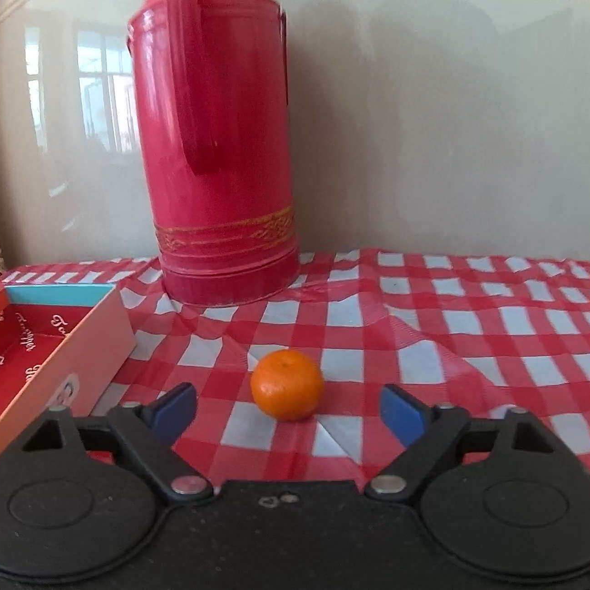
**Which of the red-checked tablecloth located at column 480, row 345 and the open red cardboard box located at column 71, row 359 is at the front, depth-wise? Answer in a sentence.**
Looking at the red-checked tablecloth located at column 480, row 345 and the open red cardboard box located at column 71, row 359, what sits nearer the lens is the open red cardboard box.

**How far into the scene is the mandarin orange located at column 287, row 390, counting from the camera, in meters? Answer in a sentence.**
Measured from the camera, the mandarin orange located at column 287, row 390 is 0.172 meters away.

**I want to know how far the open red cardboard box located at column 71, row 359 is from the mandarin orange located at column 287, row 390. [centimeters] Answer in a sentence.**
The estimated distance from the mandarin orange located at column 287, row 390 to the open red cardboard box located at column 71, row 359 is 13.4 centimeters.

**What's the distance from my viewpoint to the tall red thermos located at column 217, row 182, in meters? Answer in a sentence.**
From the lens, the tall red thermos located at column 217, row 182 is about 0.248 meters away.

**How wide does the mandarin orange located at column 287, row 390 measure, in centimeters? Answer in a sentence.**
The physical width of the mandarin orange located at column 287, row 390 comes out to 4.2 centimeters.

